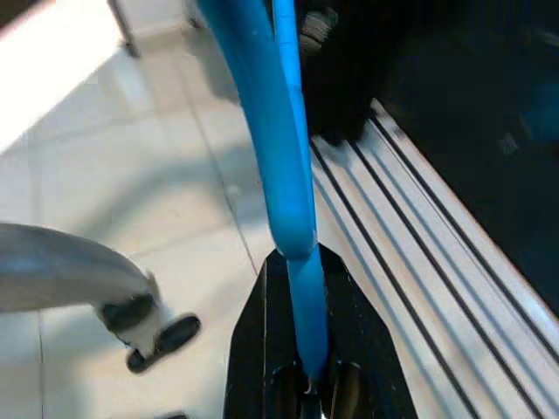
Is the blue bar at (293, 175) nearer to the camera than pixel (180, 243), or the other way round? the blue bar at (293, 175)
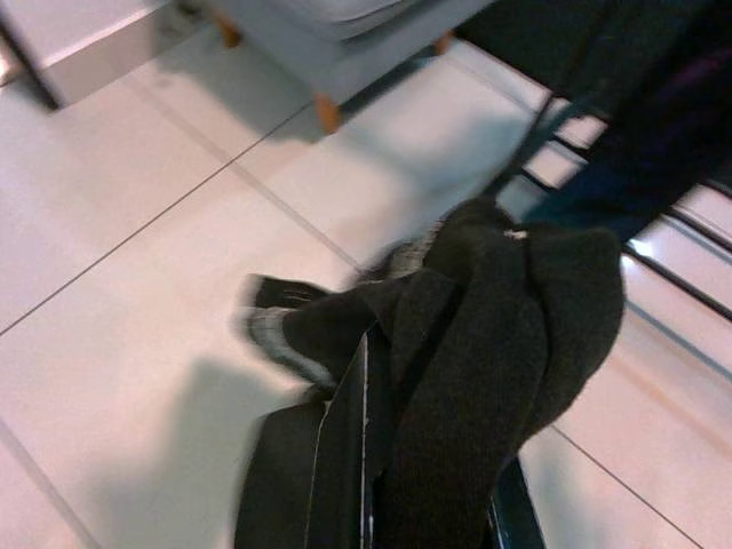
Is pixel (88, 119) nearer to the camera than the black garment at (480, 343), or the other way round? the black garment at (480, 343)
